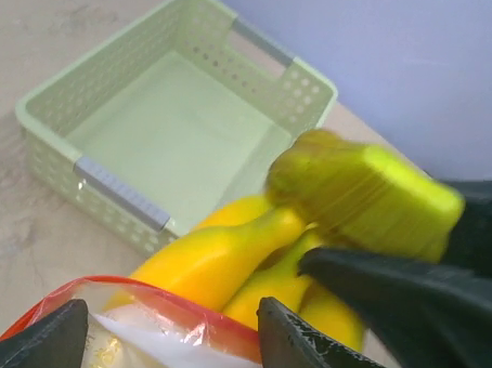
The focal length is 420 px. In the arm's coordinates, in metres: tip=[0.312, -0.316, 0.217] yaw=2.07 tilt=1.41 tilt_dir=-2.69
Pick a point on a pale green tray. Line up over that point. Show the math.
Pale green tray: at (163, 127)
Going straight down, the gripper lands at: (170, 309)
Error right in the image ≈ 0.037 m
Error up in the image ≈ 0.294 m
Image right, in the arm's axes = (cos(yaw), sin(yaw)) = (cos(2.07), sin(2.07)) = (-0.479, 0.878)
Image up, in the arm's axes = (-sin(yaw), cos(yaw)) = (-0.878, -0.479)
Move = error right × image right + error up × image up = 0.037 × (-0.479, 0.878) + 0.294 × (-0.878, -0.479) = (-0.276, -0.108) m
New position = tip + move = (0.312, -0.316) + (-0.276, -0.108) = (0.036, -0.424) m
Length of the move = √((-0.276)² + (-0.108)²) = 0.296 m
Lined up already (within 0.02 m)? 0.296 ≥ 0.02, so no
